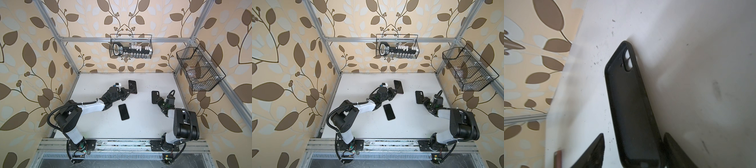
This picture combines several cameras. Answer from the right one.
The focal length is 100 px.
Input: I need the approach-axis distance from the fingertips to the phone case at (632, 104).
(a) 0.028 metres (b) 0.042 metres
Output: (b)
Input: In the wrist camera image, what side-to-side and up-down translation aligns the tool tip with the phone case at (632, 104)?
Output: Left by 0.000 metres / up by 0.007 metres.
